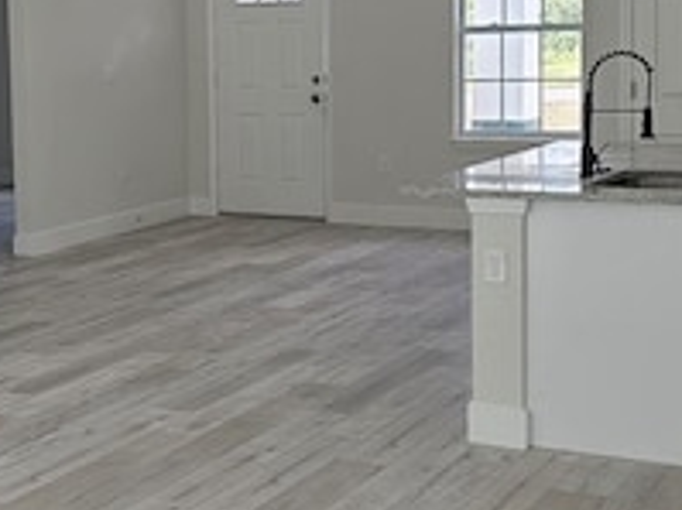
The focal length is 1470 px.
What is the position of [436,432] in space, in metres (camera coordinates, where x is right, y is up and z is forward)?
(0.30, -0.57, 4.88)

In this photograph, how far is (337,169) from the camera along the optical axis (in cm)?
997

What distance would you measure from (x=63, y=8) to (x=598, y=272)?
5174 millimetres

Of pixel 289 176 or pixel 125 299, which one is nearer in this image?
pixel 125 299

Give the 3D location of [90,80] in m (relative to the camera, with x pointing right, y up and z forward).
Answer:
(-1.58, 1.11, 9.19)

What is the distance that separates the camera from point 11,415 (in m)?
5.01

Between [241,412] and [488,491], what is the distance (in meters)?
1.11

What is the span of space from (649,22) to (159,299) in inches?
106

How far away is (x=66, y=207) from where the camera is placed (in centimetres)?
897

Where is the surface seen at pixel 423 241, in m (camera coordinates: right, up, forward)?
(0.49, 0.09, 9.17)

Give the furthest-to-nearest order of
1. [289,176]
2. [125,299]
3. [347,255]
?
[289,176], [347,255], [125,299]

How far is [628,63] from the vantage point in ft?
24.5

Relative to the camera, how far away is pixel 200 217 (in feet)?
33.9

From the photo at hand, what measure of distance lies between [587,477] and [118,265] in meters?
4.32

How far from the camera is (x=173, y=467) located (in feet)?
14.7

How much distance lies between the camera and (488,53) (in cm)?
952

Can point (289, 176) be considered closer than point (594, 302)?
No

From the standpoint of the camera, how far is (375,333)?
21.1 ft

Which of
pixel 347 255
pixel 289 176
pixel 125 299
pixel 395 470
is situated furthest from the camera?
pixel 289 176

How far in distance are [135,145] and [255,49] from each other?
110 centimetres

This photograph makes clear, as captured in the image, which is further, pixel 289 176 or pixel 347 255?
pixel 289 176

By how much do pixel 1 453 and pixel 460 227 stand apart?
5.38 m

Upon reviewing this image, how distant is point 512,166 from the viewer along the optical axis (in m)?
5.19
